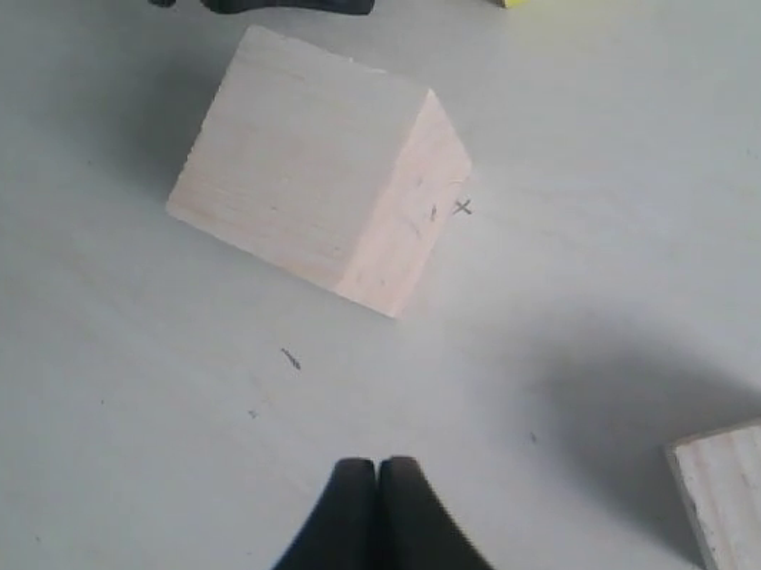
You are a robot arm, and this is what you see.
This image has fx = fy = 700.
Q1. How far are the gripper fingertips from the small cube at pixel <328, 167>?
A. 9 centimetres B. 16 centimetres C. 5 centimetres D. 27 centimetres
A1. B

